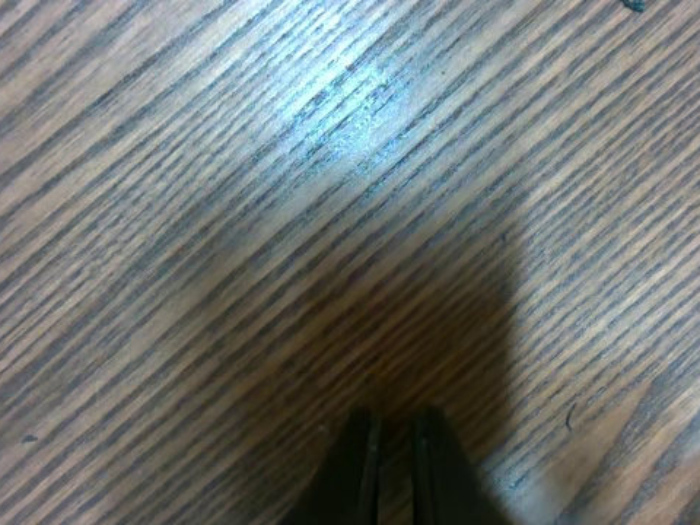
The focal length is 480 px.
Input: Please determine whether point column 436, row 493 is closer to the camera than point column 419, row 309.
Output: Yep.
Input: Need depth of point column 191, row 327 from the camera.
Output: 9.6 centimetres.
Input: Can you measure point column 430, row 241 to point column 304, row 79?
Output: 4.0 centimetres.
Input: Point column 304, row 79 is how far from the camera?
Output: 9.2 centimetres.
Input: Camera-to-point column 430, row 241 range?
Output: 9.3 centimetres.
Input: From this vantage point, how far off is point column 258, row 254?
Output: 9.5 centimetres.
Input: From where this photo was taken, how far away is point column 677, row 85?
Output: 8.9 centimetres.
